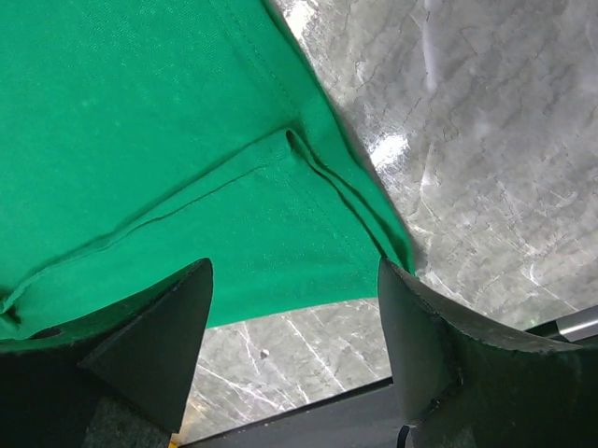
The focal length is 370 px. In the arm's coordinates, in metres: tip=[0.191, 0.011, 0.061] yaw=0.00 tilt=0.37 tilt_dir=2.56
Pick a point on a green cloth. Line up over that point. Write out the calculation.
Green cloth: at (173, 137)
Spot straight below the gripper: (326, 201)
Gap right in the picture ~ -0.084 m
Gap up in the picture ~ 0.023 m
Picture right, in the arm's axes = (cos(yaw), sin(yaw)) = (cos(0.00), sin(0.00)) = (1.000, 0.000)
Picture up, in the arm's axes = (-sin(yaw), cos(yaw)) = (0.000, 1.000)
Move = gap right * picture right + gap up * picture up = -0.084 * (1.000, 0.000) + 0.023 * (0.000, 1.000) = (-0.084, 0.023) m
Goal = tip + move = (0.191, 0.011) + (-0.084, 0.023) = (0.107, 0.034) m
Distance to move = sqrt((-0.084)**2 + 0.023**2) = 0.087 m
Lined up before the move (within 0.02 m)? 0.087 >= 0.02, so no
